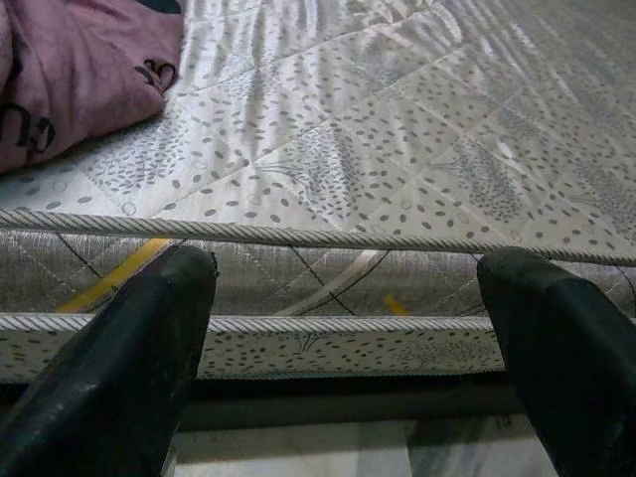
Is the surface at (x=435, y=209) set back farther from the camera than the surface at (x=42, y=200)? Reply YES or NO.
YES
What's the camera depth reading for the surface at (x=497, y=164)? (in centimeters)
39.5 centimeters
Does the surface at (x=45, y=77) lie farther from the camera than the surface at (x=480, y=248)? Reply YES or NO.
NO
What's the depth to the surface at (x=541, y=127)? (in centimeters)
45.8 centimeters
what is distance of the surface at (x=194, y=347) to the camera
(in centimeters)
8.6 centimeters
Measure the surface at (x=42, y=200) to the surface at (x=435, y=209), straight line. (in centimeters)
28.4 centimeters
